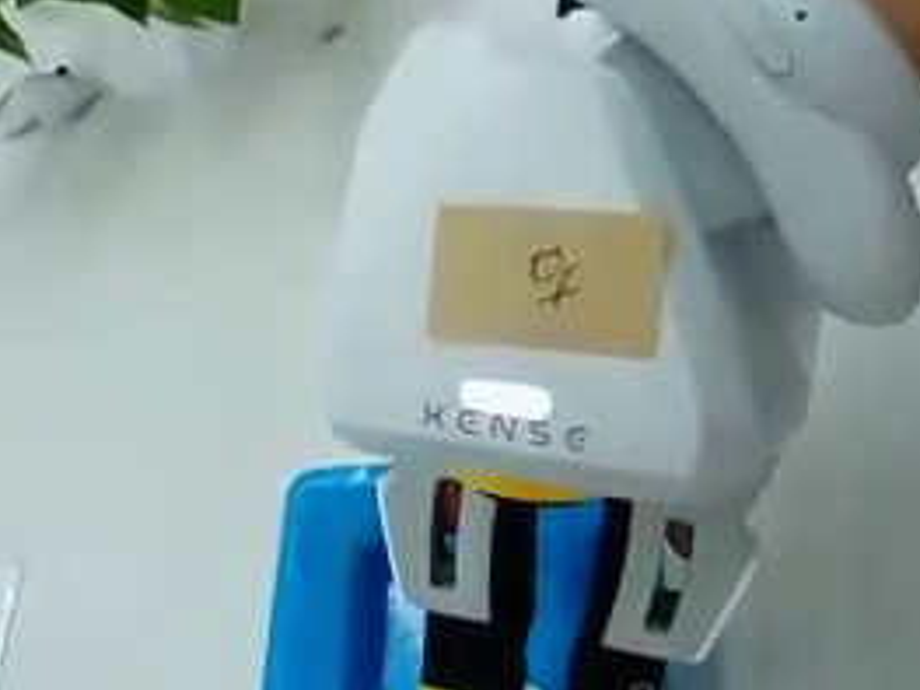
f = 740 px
the tan sticker longest dimension (metres) = 0.025
the tan sticker_width (metres) = 0.015
the tan sticker near x=519, y=278 / the blue tray near x=341, y=684 distance (metres) = 0.211
